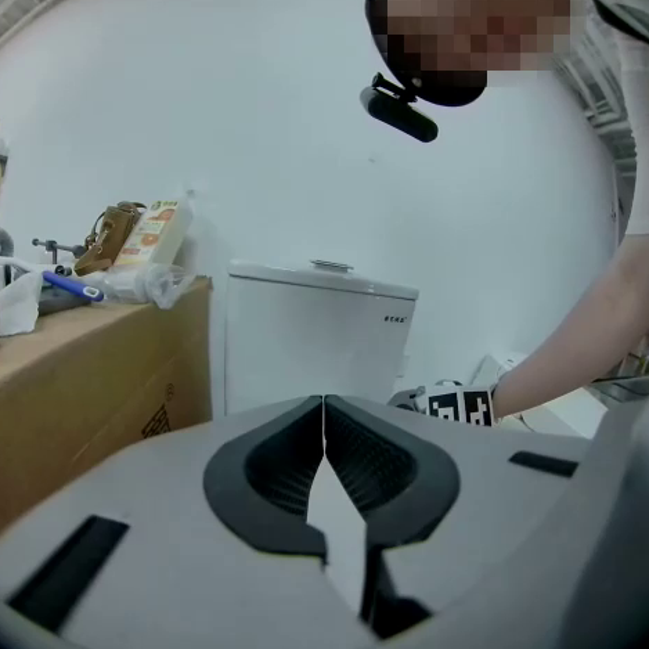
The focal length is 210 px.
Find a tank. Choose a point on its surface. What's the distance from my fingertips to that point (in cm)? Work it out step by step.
Where the fingertips would meet: pixel (338, 395), depth ≈ 11.0 cm
Tank: pixel (317, 327), depth ≈ 35.8 cm
Forward = object depth − fingertip depth = 35.8 − 11.0 = 24.8 cm
Right of the fingertips ≈ -1.9 cm
Down from the fingertips ≈ -0.5 cm
Total distance = √(forward² + right² + down²) = √(24.8² + (-1.9)² + (-0.5)²) = 24.9 cm
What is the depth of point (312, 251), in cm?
54.4
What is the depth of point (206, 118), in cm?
43.5
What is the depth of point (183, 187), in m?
0.462
